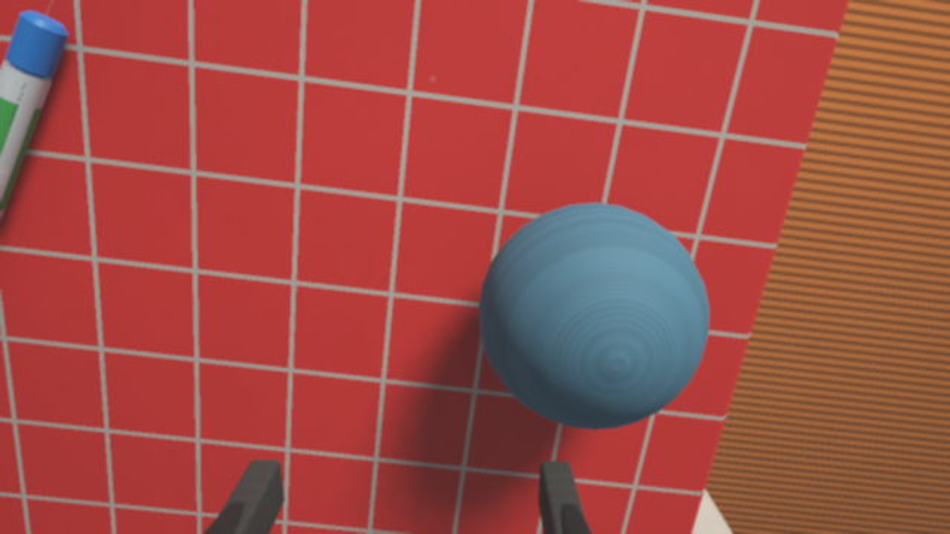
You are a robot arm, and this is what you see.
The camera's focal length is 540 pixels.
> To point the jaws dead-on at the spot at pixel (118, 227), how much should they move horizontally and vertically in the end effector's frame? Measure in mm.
Just 68 millimeters left and 41 millimeters up.
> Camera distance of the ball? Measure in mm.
84 millimeters, roughly.
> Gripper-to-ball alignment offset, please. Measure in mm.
Shift 30 millimeters right and 36 millimeters up.
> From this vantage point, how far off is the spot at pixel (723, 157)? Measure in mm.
I'd say 118 millimeters.
